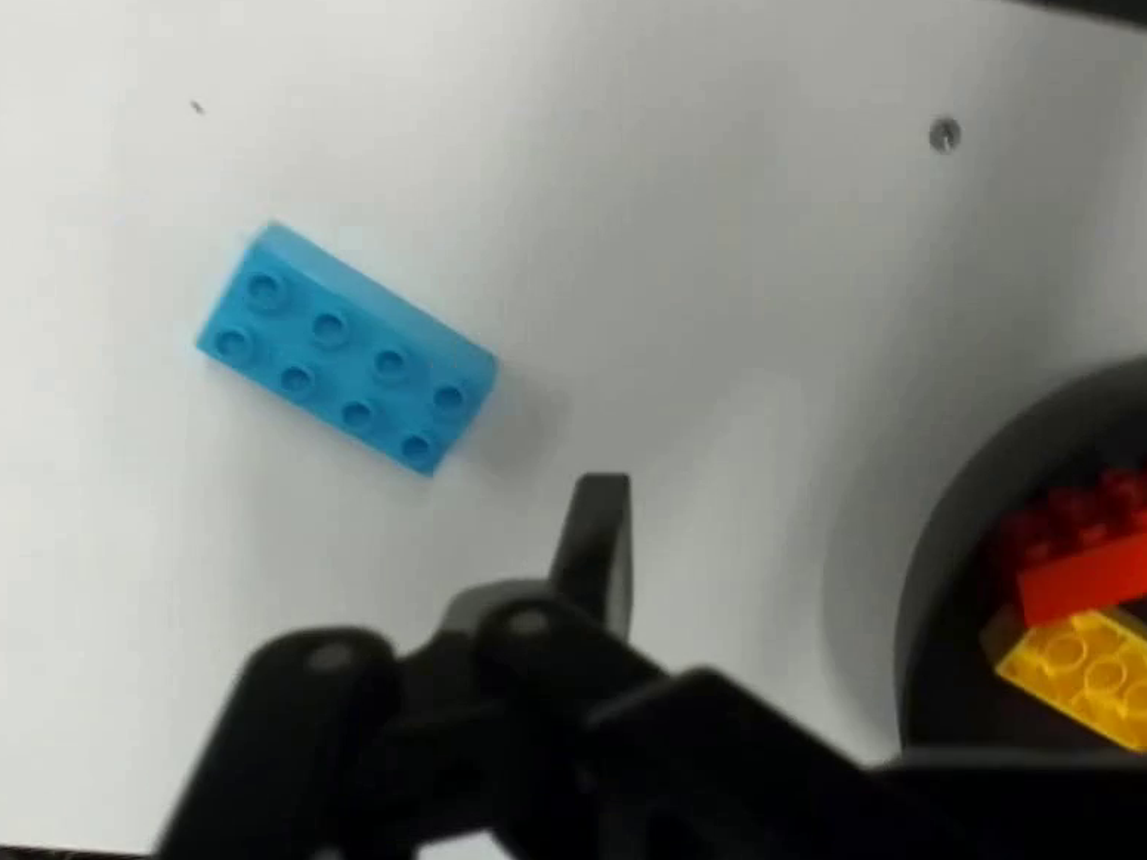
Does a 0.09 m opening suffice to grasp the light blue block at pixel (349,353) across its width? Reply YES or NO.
YES.
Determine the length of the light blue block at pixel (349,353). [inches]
2.6
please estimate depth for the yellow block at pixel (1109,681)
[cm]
31.8
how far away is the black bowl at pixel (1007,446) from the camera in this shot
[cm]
29.9
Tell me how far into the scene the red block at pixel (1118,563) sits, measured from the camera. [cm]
29.2
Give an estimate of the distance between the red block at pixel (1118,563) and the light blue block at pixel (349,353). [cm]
20.8
